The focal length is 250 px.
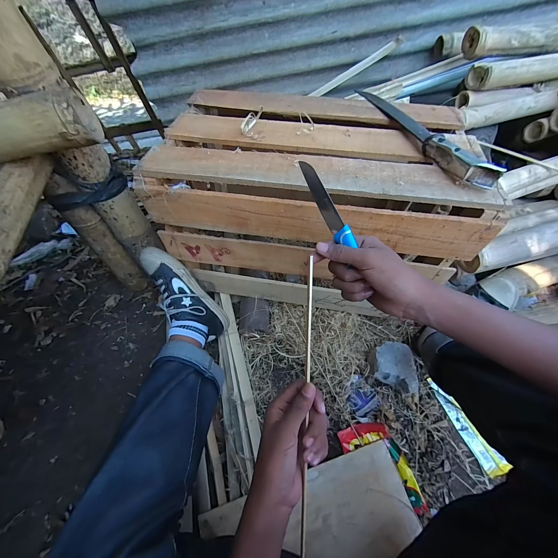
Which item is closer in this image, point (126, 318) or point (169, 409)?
point (169, 409)

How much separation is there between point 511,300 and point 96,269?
1.180 meters

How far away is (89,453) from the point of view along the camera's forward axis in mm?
544

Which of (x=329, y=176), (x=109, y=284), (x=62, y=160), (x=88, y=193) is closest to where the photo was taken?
(x=329, y=176)

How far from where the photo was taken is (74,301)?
2.562 ft

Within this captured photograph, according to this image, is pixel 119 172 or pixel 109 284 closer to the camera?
pixel 119 172

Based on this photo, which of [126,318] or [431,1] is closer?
[126,318]

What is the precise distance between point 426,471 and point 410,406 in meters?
0.126

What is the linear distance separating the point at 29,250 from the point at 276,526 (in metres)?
1.109

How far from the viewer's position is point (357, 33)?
87.5 centimetres

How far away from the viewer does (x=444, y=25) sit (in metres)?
0.916

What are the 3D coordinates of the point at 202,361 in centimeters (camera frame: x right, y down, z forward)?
(-15.8, 17.0, 51.6)

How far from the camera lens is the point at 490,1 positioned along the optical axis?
2.861 feet

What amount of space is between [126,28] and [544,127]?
1.291m

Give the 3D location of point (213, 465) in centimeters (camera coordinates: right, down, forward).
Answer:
(-13.9, 39.8, 53.5)

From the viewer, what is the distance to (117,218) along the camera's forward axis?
1.882 feet

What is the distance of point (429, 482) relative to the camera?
53.3 cm

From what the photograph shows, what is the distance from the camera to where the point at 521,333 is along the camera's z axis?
0.234 metres

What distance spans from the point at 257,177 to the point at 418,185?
0.248m

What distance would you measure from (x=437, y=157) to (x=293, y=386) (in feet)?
1.371

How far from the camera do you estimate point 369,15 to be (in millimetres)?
849

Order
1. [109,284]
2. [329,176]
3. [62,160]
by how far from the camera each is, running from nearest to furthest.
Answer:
[329,176] → [62,160] → [109,284]

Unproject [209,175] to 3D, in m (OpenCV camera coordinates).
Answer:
(-0.111, -0.166, 0.402)
